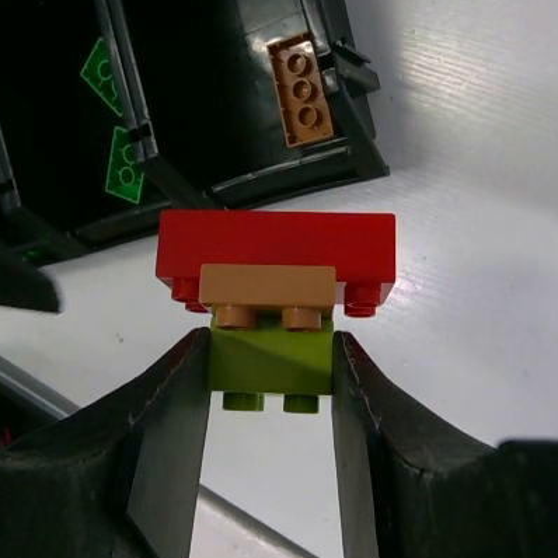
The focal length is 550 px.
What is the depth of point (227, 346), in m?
0.136
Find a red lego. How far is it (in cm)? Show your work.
Pixel: (351, 241)
Edge pixels: (157, 260), (394, 265)
Size in pixels = √((394 - 157)² + (265 - 260)²) = 237 px
Actual size ≈ 6.2 cm
Depth = focal length · actual size / size in pixels = 550 · 6.2 / 237 = 14.4 cm
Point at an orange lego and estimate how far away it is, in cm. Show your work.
Pixel: (297, 83)
Edge pixels: (289, 38), (311, 141)
Size in pixels = √((311 - 289)² + (141 - 38)²) = 105 px
Actual size ≈ 6.4 cm
Depth = focal length · actual size / size in pixels = 550 · 6.4 / 105 = 33.5 cm
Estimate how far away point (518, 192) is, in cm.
30.0
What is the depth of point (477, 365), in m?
0.328
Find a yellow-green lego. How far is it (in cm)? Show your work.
Pixel: (260, 361)
Edge pixels: (270, 392), (272, 316)
Size in pixels = √((272 - 270)² + (392 - 316)²) = 76 px
Actual size ≈ 1.9 cm
Depth = focal length · actual size / size in pixels = 550 · 1.9 / 76 = 13.8 cm
